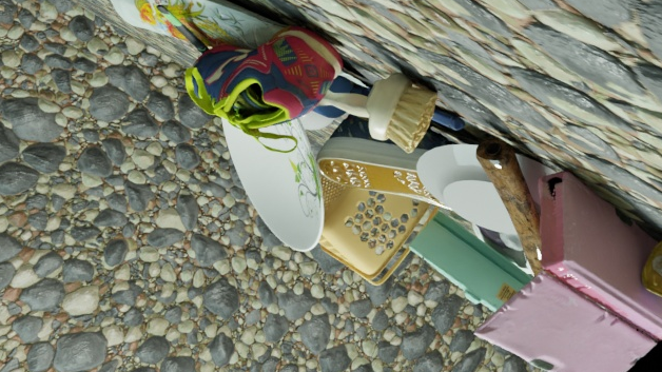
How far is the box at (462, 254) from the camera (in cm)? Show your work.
Edge pixels: (425, 226), (512, 295)
True span parallel to the image plane ≈ 13.1 cm
Apparent span = √((512 - 425)² + (295 - 226)²) = 111 px
Focal length ≈ 970 px
Distance from the camera = focal length × true span / apparent span = 970 × 13.1 / 111 = 114.5 cm
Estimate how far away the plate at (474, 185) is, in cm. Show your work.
Edge pixels: (440, 145), (537, 194)
True span parallel to the image plane ≈ 10.5 cm
Apparent span = √((537 - 440)² + (194 - 145)²) = 109 px
Distance from the camera = focal length × true span / apparent span = 970 × 10.5 / 109 = 93.4 cm
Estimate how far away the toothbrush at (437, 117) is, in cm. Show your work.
Edge pixels: (350, 87), (466, 125)
True span parallel to the image plane ≈ 11.8 cm
Apparent span = √((466 - 350)² + (125 - 87)²) = 122 px
Distance from the camera = focal length × true span / apparent span = 970 × 11.8 / 122 = 93.8 cm
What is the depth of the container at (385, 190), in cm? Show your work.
Edge pixels: (417, 149), (340, 261)
True span parallel to the image plane ≈ 16.3 cm
Apparent span = √((417 - 340)² + (261 - 149)²) = 136 px
Distance from the camera = focal length × true span / apparent span = 970 × 16.3 / 136 = 116.3 cm
